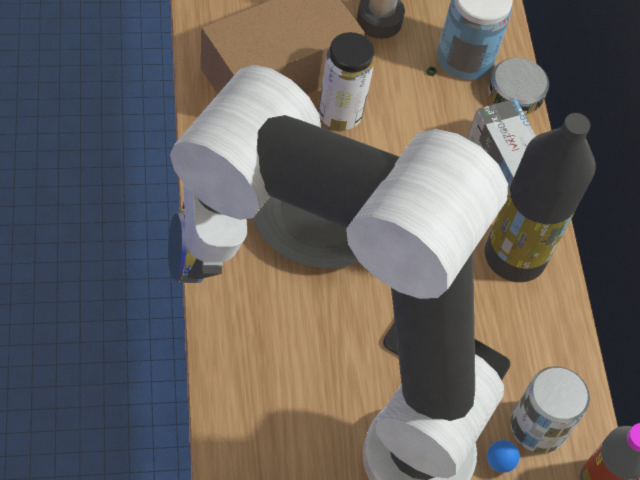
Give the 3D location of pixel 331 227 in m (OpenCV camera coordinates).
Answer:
(0.016, -0.017, 1.709)

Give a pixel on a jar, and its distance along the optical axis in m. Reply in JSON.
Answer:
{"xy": [346, 80], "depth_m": 1.690}

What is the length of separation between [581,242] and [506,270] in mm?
797

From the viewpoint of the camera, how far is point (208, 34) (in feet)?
5.710

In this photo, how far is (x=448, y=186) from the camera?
1.092 meters

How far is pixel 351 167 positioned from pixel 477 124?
657mm

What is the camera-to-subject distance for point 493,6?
5.757 ft

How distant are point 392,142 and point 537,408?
1.585 feet

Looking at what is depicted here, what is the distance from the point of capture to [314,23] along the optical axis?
176.8 cm

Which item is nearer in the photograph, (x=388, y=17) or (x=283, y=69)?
(x=283, y=69)

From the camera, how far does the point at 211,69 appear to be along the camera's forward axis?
178.4cm

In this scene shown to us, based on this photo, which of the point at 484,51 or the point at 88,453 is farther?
the point at 88,453

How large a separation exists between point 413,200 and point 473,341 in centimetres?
26.5

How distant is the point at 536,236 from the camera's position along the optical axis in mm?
1591

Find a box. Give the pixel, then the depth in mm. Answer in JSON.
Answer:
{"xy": [276, 40], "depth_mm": 1747}

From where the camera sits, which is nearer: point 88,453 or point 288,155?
point 288,155

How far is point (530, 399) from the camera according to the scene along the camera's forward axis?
1.497 metres

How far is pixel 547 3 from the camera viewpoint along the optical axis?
2.592m

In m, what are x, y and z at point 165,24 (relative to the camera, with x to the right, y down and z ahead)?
(-0.377, -0.525, 3.044)
